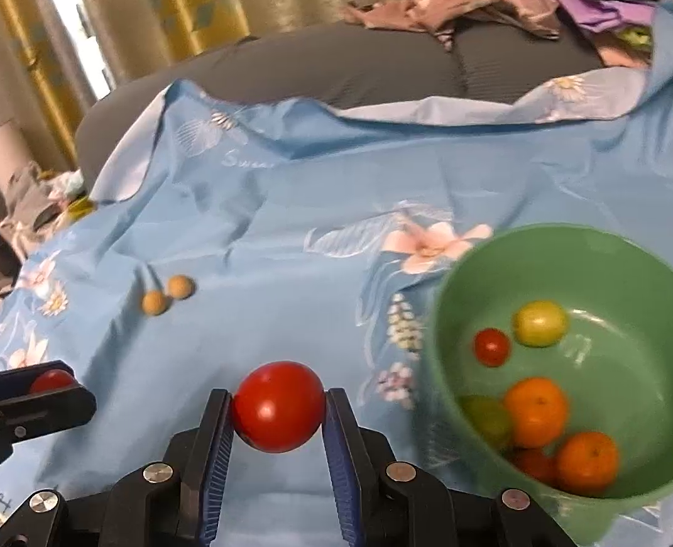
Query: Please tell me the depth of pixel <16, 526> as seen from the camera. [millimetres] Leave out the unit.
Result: 42
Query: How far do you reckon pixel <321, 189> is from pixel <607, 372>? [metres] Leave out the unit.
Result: 0.402
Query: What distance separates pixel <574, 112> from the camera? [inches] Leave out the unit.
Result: 18.7
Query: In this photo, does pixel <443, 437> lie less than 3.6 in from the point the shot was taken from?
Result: no
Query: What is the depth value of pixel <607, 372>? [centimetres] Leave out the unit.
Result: 23.3
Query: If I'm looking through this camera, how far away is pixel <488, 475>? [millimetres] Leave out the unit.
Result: 157
